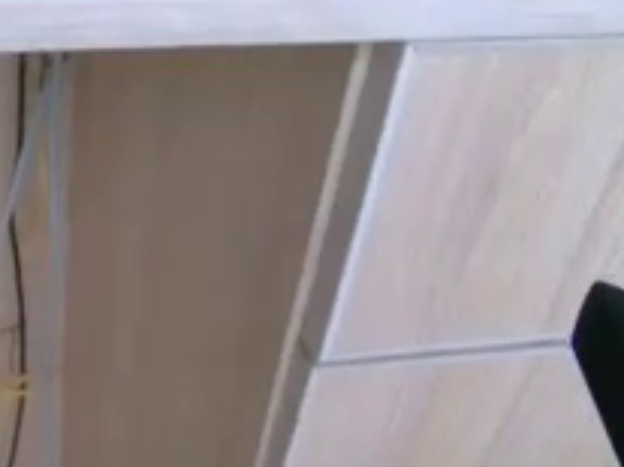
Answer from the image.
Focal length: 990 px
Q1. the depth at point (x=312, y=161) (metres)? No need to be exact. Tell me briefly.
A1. About 0.34 metres from the camera.

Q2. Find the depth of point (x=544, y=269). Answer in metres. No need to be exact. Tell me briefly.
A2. Point (x=544, y=269) sits about 0.36 metres away.

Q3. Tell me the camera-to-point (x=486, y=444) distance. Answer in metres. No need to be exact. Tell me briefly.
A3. Looks like 0.42 metres.

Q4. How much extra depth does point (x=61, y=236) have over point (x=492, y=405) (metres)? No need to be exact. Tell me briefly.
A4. About 0.46 metres.

